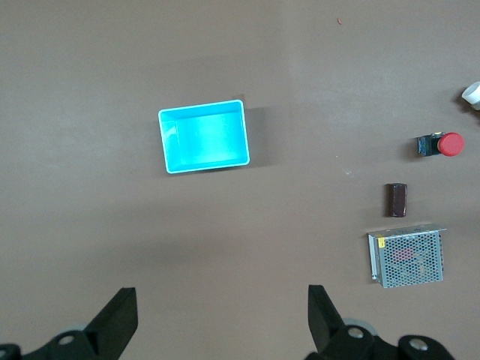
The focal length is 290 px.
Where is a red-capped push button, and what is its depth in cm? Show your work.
Pixel: (452, 142)
Edges: (438, 144), (463, 144)
Size in pixels = 463 − 438 = 25 px
Real size ≈ 4.1 cm
Depth = focal length × real size ÷ size in pixels = 290 × 4.1 ÷ 25 = 47.6 cm
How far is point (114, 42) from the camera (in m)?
0.544
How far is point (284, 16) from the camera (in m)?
0.525
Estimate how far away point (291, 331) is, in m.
0.594
